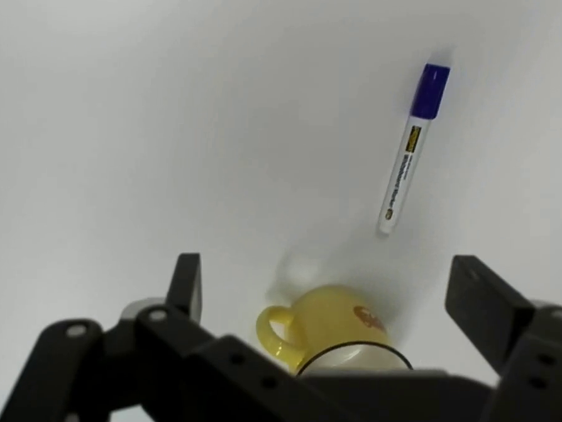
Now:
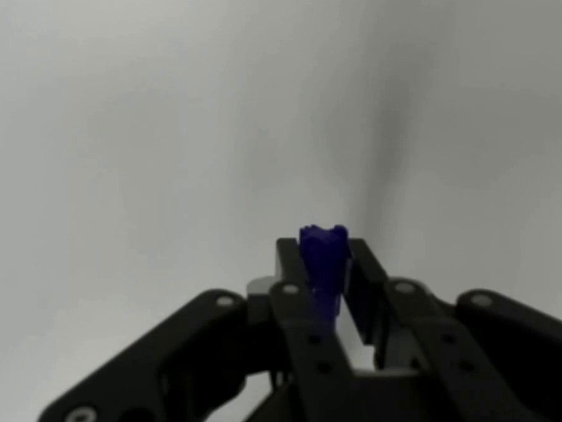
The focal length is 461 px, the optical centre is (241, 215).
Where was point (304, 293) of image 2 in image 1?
on the gripper
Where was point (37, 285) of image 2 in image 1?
[282, 145]
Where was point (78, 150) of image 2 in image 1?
[350, 40]
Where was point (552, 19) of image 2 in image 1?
out of view
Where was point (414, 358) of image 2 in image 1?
on the gripper
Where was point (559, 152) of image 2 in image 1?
out of view
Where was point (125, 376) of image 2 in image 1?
on the gripper
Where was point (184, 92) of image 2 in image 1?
[438, 7]
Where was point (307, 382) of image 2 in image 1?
on the gripper
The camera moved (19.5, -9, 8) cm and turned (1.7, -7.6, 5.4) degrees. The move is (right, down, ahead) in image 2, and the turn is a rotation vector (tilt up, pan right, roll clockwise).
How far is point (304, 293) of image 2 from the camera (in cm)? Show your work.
Same point in image 1: it moves with the camera, so can't triangulate
Estimated depth: about 12.7 cm
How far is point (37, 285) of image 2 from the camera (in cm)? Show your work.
Same point in image 1: (282, 145)
Lens distortion: small
With the camera's turn undone = (282, 145) rotated by (-1.7, 7.6, -5.4) degrees = (338, 151)
Disparity in x = 338 - 37 = 301 px
Pixels from centre = 338 - 241 = 97 px
Depth = (focal length * move right - pixels from centre * move ahead) / disparity = (461 * 19.5 - 97 * 8) / 301 = (8989.5 - 776) / 301 = 8213.5 / 301 = 27.3 cm
